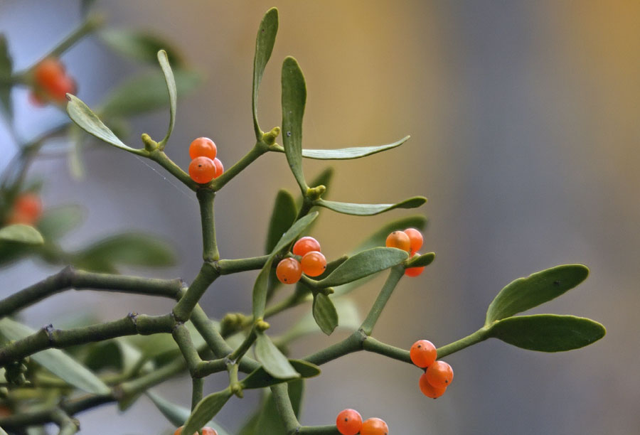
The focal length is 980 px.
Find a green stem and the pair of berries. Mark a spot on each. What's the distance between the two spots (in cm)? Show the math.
Green stem: pixel (208, 224), depth ≈ 26.9 cm
Pair of berries: pixel (432, 369), depth ≈ 27.4 cm
Offset in the image plane ≈ 7.4 cm
Depth offset = 27.4 - 26.9 = 0.5 cm
Straight-line distance = sqrt(offset in the image plane^2 + depth offset^2) = sqrt(7.4^2 + 0.5^2) = 7.4 cm
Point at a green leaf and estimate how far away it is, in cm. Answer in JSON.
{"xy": [294, 116], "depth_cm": 25.8}
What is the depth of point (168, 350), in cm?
35.8
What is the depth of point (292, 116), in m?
0.258
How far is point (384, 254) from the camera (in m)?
0.250
